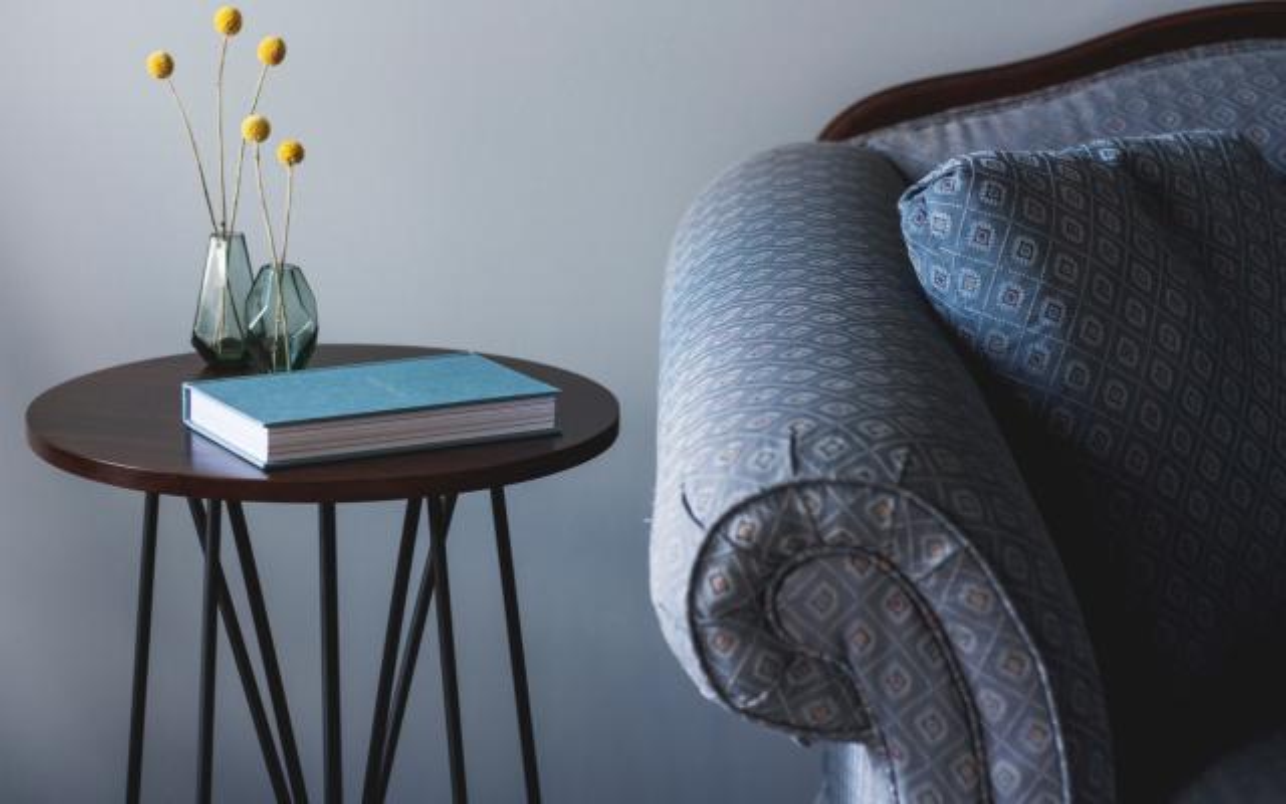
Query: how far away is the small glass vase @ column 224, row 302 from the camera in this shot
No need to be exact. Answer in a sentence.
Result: From where the picture was taken, the small glass vase @ column 224, row 302 is about 1.8 m away.
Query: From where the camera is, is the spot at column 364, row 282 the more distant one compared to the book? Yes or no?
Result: yes
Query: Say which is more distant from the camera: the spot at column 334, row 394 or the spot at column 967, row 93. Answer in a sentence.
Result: In terms of distance to the camera, between the spot at column 334, row 394 and the spot at column 967, row 93 the larger belongs to the spot at column 967, row 93.
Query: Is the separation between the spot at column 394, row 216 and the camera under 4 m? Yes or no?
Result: yes
